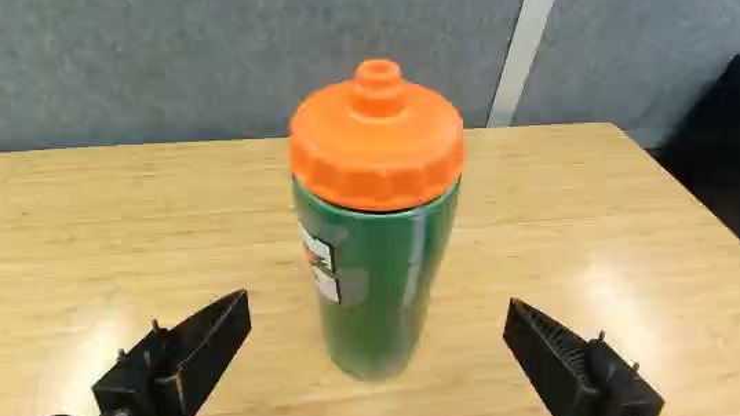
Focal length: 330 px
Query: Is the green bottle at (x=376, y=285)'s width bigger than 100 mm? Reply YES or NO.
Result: NO
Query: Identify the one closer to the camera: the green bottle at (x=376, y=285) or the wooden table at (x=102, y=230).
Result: green bottle
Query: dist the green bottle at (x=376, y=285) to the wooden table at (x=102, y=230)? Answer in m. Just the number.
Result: 0.348
